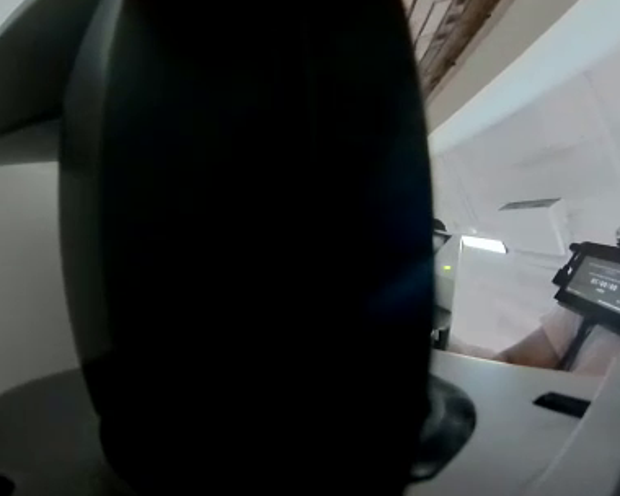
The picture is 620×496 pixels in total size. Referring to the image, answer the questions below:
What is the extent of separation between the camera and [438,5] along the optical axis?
0.328 m

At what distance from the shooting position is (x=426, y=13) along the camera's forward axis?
34.8 cm

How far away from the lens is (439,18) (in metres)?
0.374

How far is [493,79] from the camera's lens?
0.488m

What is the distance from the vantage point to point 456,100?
26.93 inches

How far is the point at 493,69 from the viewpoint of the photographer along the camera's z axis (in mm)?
467

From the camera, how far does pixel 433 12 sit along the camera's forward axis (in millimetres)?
347
